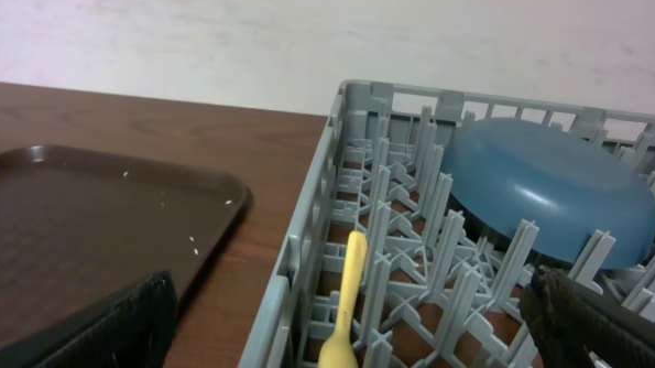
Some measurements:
**Question:** What's the sideways correction so the jaws line up with the dark blue plate at (546, 186)? I need it in mm.
**Answer:** 162 right

**Question:** Which do the jaws come closer to, the brown serving tray at (85, 214) or the pale yellow spoon at (350, 291)?
**Answer:** pale yellow spoon

**Question:** How far to go forward till I'm level with the dark blue plate at (546, 186)? I need it in mm. Digits only.
**Answer:** 184

